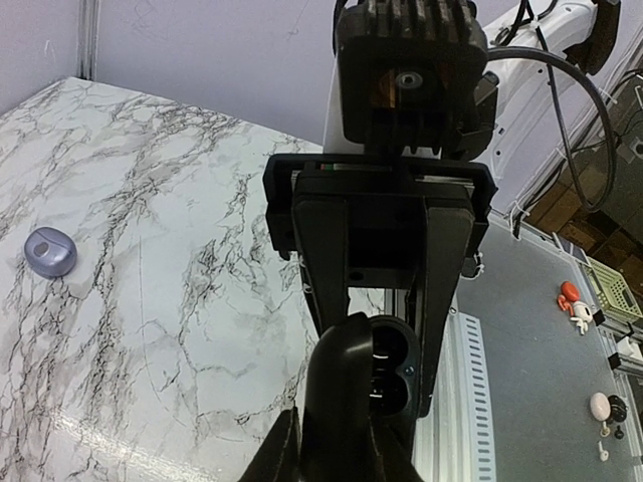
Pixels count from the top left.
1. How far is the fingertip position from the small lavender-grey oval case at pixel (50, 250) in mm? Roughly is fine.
323 mm
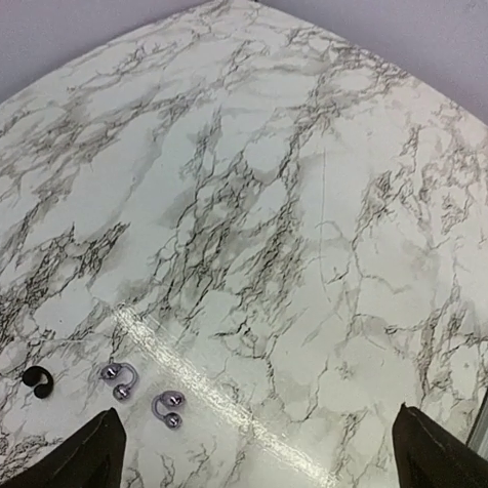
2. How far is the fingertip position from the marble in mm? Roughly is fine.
266 mm
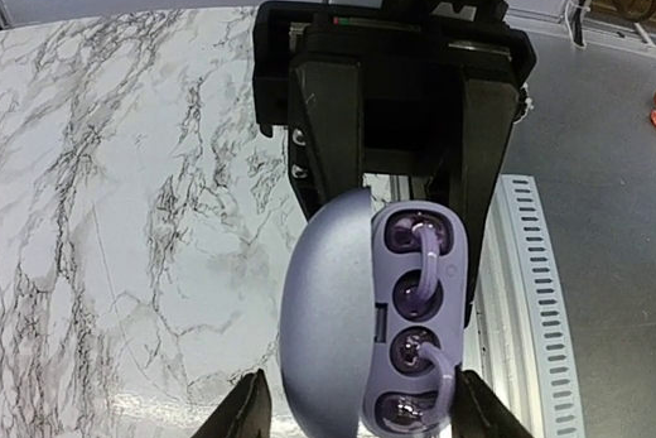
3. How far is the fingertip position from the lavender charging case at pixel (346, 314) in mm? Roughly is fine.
28 mm
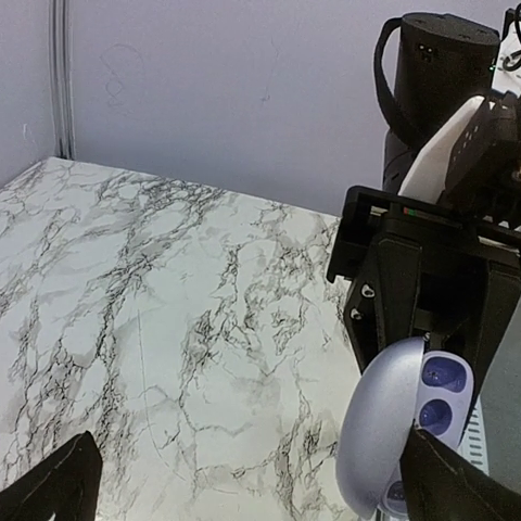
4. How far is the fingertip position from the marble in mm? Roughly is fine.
352 mm
